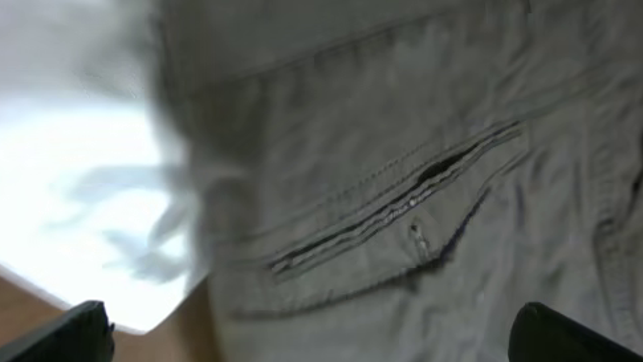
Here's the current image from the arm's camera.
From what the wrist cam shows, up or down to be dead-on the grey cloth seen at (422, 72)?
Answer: up
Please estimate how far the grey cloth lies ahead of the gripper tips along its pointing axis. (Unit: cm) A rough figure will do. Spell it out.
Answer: ten centimetres
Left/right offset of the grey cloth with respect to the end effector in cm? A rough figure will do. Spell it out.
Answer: right: four centimetres
